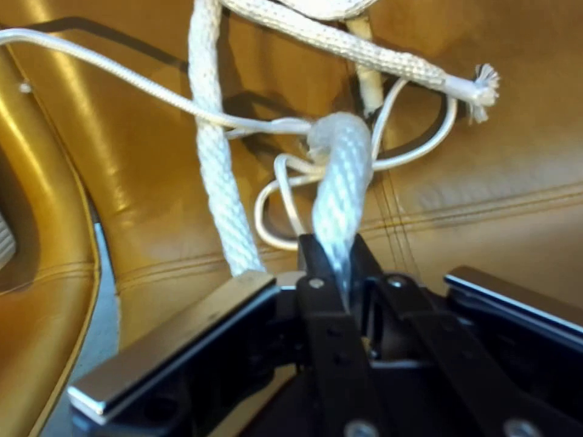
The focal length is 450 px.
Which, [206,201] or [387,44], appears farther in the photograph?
[206,201]

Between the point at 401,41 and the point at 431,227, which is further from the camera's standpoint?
the point at 431,227

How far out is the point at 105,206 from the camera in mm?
330

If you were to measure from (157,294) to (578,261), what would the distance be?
280 millimetres

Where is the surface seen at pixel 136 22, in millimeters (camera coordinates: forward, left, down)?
(278, 99, -126)

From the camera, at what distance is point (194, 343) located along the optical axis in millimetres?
98

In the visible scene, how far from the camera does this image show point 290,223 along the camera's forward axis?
0.320 m

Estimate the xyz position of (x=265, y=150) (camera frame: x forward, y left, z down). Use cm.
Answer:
(31.2, 1.8, -4.8)

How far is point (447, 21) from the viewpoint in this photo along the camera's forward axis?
0.916 ft

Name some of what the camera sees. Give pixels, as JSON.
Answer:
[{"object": "thick rope", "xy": [343, 187]}]

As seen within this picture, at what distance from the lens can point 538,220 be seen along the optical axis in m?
0.305

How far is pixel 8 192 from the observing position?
32.1 centimetres

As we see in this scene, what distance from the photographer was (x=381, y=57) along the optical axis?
279 mm

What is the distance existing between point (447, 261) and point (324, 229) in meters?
0.180

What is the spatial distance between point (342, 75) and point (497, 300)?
0.208m

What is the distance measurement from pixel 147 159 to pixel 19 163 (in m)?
0.094

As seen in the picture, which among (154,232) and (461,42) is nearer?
(461,42)

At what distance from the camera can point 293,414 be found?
0.268 ft
